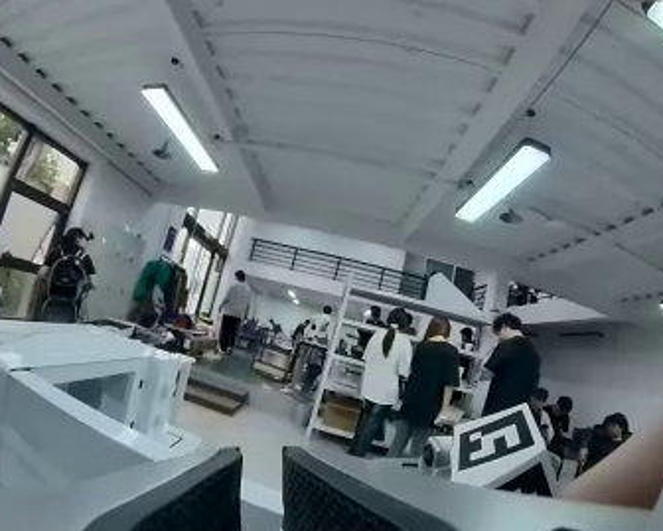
Identify whichever of pixel x=221, y=393 and pixel x=437, y=105 lies farther from the camera.
Pixel x=221, y=393 is further away.
Identify whichever of pixel x=265, y=415 and pixel x=419, y=74 lies farther from the camera.
Pixel x=265, y=415 is further away.
the depth at pixel x=2, y=257? A rough figure will do.
About 210 cm.
Could you estimate how far pixel x=411, y=190 is from the camera? A rough figure will do.
Close to 332 cm.
Where along the depth axis is pixel x=350, y=385, counting from the camera? A rough figure will do.
It's 327 cm away.
